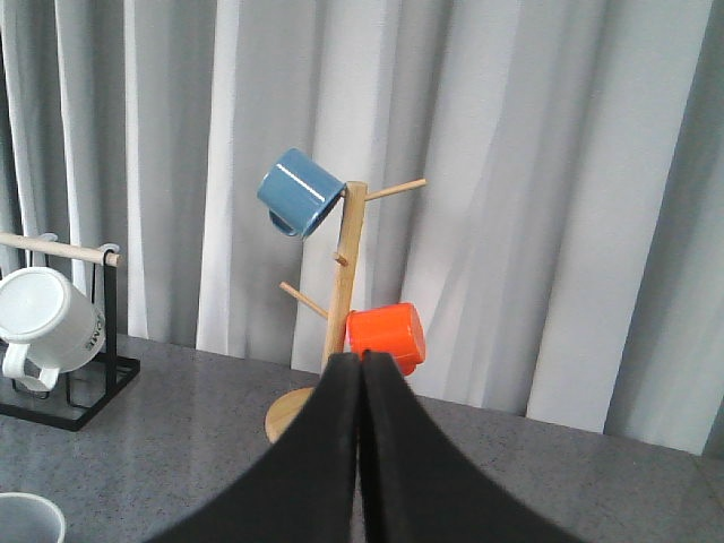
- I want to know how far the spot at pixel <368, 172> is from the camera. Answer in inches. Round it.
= 25
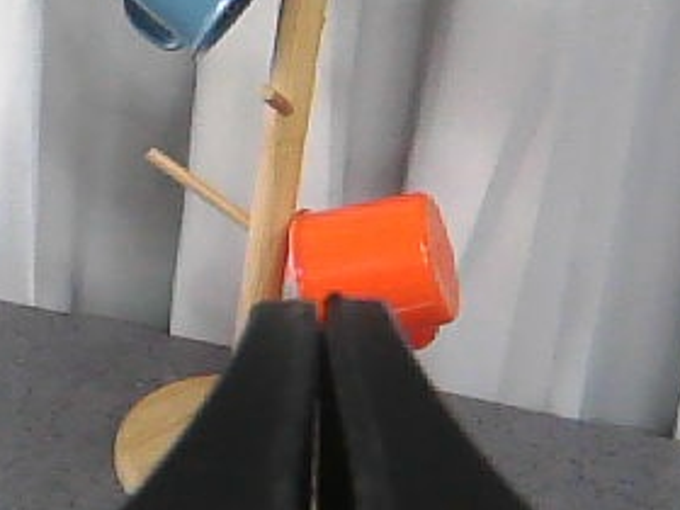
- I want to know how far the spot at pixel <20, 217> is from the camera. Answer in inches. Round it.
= 30
